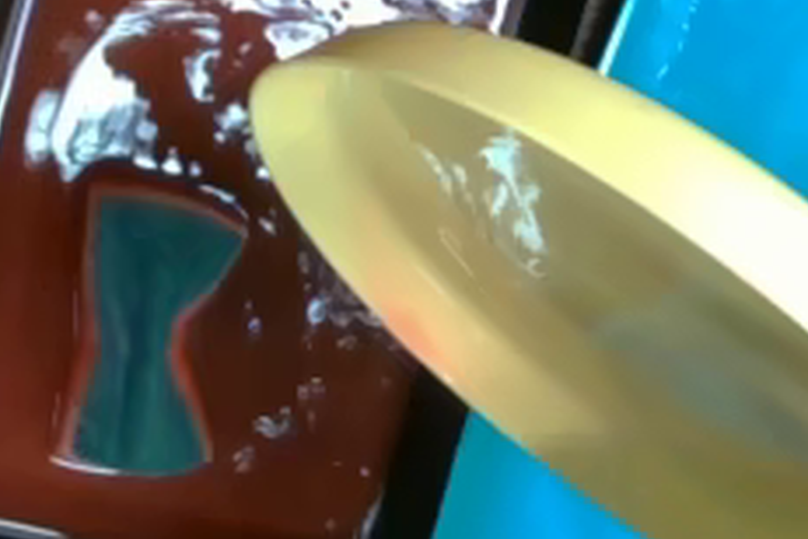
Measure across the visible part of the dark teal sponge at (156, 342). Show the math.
Actual span ≈ 9.4 cm
Endpoints: (144, 473), (169, 201)
Span in pixels = √((169 - 144)² + (473 - 201)²) = 273 px
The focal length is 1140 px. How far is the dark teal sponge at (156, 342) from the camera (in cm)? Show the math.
Distance from the camera = focal length · actual span / span in pixels = 1140 · 9.4 / 273 = 39.3 cm
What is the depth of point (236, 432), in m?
0.40
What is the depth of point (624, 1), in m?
0.41
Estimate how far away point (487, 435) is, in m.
0.43
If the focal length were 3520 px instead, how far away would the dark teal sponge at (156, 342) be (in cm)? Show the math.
Distance from the camera = focal length · actual span / span in pixels = 3520 · 9.4 / 273 = 121.2 cm
